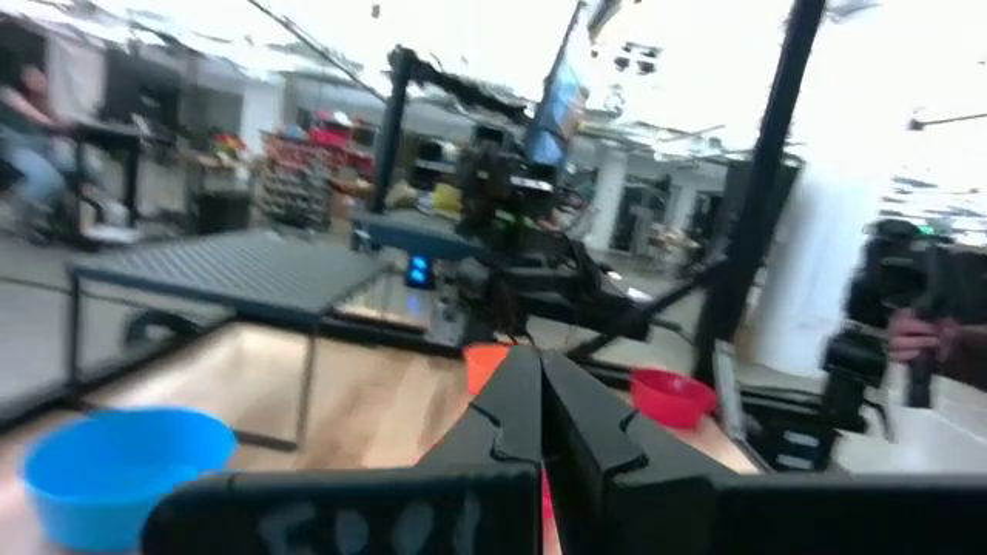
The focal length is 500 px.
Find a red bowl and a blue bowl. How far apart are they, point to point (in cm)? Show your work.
Red bowl: pixel (673, 400), depth: about 63.8 cm
Blue bowl: pixel (114, 460), depth: about 35.4 cm
Gap in the image plane: about 49.9 cm
Depth gap = 63.8 - 35.4 = 28.4 cm
Straight-line distance = sqrt(gap in the image plane^2 + depth gap^2) = sqrt(49.9^2 + 28.4^2) = 57.4 cm
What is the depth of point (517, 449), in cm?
6.3
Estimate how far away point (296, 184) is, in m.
3.952
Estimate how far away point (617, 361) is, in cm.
80.4
